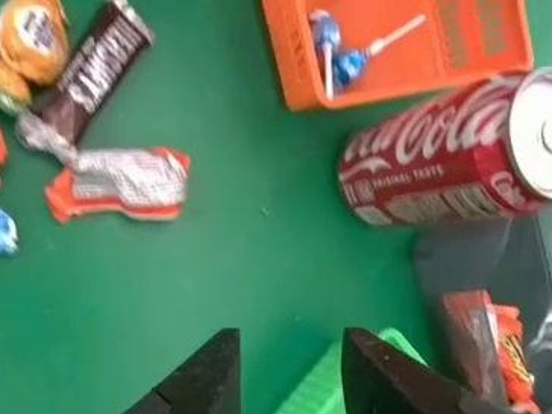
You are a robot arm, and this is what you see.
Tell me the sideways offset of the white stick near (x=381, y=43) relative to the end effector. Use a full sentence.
The side-to-side move that centers the gripper on the white stick near (x=381, y=43) is 7.6 centimetres to the right.
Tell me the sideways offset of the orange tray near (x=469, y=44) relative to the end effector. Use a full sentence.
The side-to-side move that centers the gripper on the orange tray is 13.4 centimetres to the right.
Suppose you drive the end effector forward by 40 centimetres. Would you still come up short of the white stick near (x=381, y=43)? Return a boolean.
false
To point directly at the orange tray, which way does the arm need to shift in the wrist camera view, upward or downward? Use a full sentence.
As shown by the wrist cam, the gripper reaches the orange tray in aim by moving up.
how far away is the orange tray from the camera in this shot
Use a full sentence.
The orange tray has a depth from the camera of 31.2 centimetres.
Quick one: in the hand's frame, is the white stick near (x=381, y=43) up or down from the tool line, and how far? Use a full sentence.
The tool-frame vertical offset from the gripper line to the white stick near (x=381, y=43) comes out to 8.2 centimetres up.
